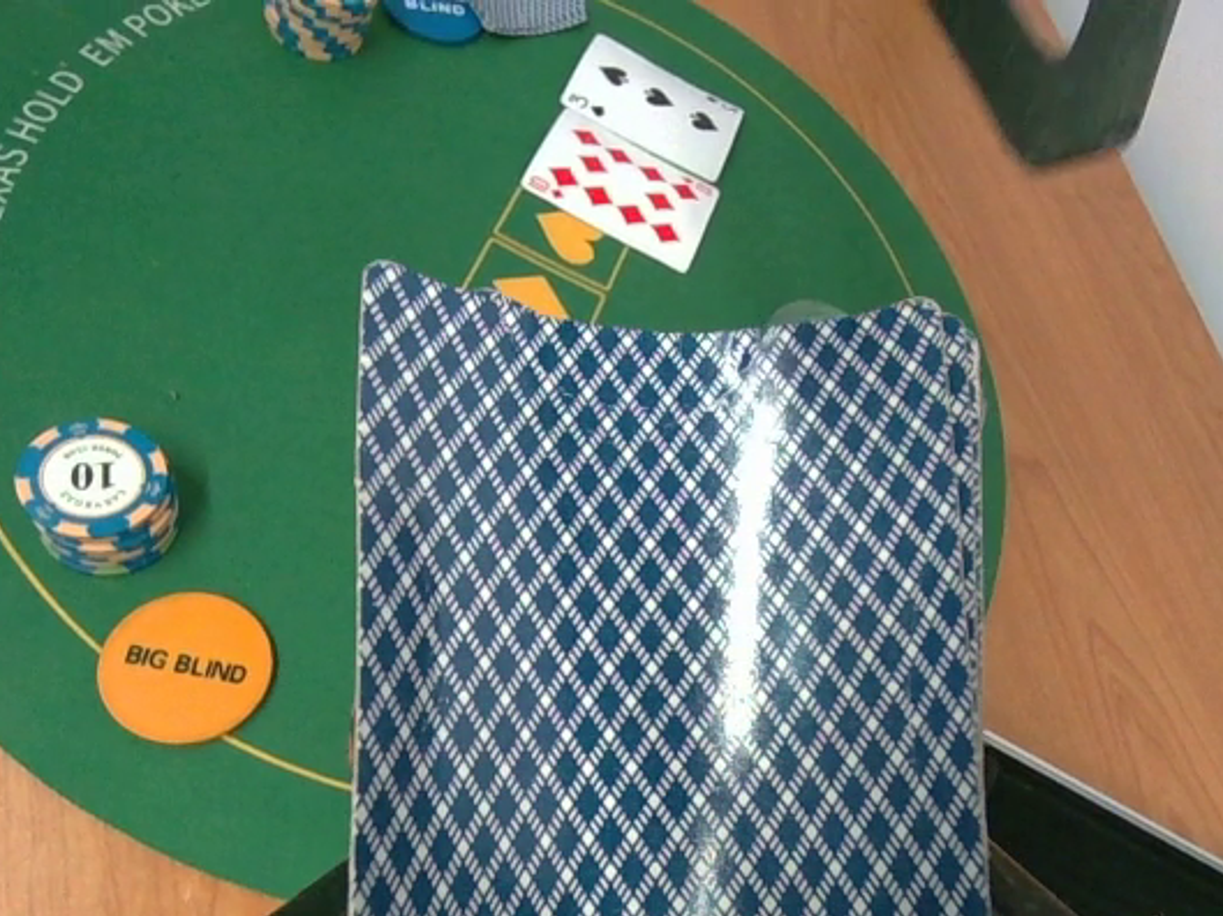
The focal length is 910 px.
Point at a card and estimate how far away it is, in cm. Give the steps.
Location: (623, 91)
Edges: (579, 67), (729, 148)
Size in pixels = √((729 − 579)² + (148 − 67)²) = 170 px
Real size ≈ 8.5 cm
Depth = focal length × real size / size in pixels = 910 × 8.5 / 170 = 45.5 cm
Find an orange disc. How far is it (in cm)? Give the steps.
Location: (186, 669)
Edges: (186, 593), (186, 743)
Size in pixels = 743 − 593 = 150 px
Real size ≈ 4.8 cm
Depth = focal length × real size / size in pixels = 910 × 4.8 / 150 = 29.1 cm
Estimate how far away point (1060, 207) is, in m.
0.563
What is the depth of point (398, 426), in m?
0.080
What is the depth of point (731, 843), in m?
0.074
